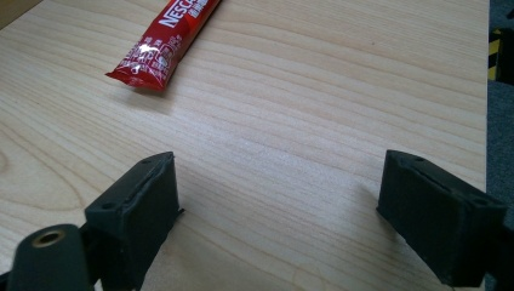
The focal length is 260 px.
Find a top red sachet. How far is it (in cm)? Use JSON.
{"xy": [144, 69], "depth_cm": 12.1}
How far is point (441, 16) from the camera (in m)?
0.16
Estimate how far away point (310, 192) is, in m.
0.10
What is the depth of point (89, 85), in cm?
13.2
